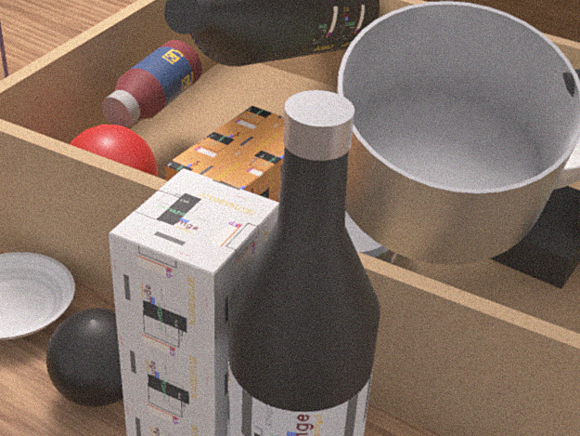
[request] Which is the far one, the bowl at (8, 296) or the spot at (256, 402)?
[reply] the bowl at (8, 296)
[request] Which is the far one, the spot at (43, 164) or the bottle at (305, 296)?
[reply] the spot at (43, 164)
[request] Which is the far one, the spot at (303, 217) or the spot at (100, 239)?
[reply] the spot at (100, 239)
